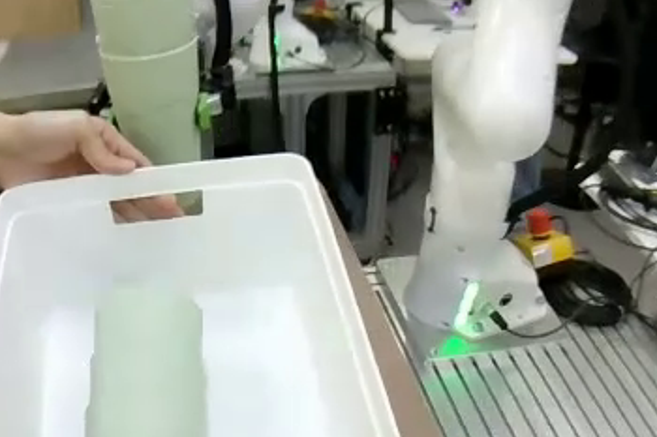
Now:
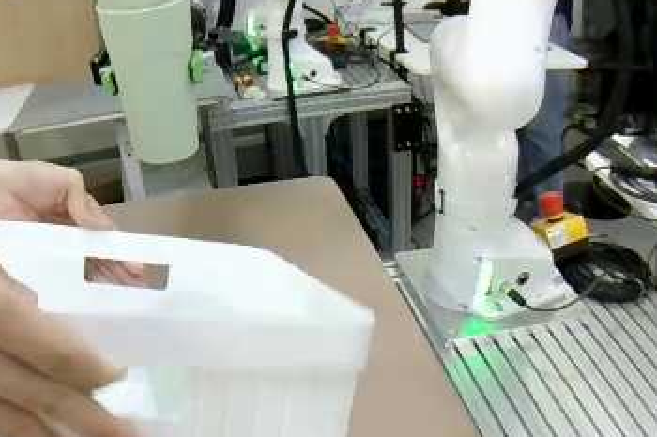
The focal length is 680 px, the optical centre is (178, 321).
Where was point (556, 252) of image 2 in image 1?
[540, 271]
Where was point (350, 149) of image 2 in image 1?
[327, 122]
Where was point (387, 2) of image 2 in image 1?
out of view
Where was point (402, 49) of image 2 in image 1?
[389, 29]
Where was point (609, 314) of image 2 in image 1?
[588, 338]
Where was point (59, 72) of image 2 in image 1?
[33, 30]
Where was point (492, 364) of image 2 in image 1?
[470, 385]
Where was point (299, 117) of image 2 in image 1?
[280, 94]
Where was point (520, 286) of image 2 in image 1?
[503, 307]
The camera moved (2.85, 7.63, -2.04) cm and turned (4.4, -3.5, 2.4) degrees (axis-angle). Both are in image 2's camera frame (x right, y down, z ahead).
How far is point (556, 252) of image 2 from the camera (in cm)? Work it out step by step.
Match in image 1: (540, 271)
Lens distortion: too large to triangulate
Depth by eye ≈ 95.4 cm
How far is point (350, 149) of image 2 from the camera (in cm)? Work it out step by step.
Match in image 1: (327, 122)
Lens distortion: too large to triangulate
Depth by eye ≈ 239.5 cm
